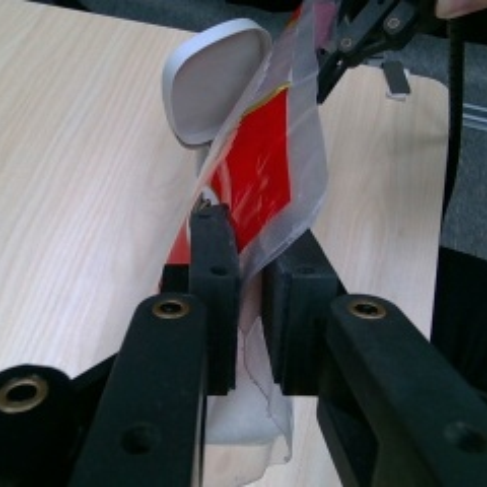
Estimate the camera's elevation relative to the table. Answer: 34.9 centimetres
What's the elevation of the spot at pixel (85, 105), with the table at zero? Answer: 0.0 centimetres
